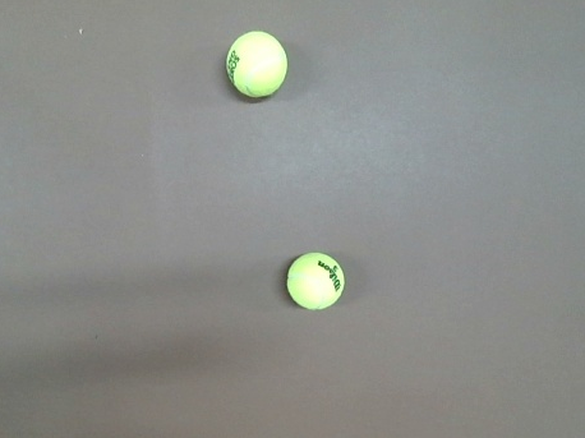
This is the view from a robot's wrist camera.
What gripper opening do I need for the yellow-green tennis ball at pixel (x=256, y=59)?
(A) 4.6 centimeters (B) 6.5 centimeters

B

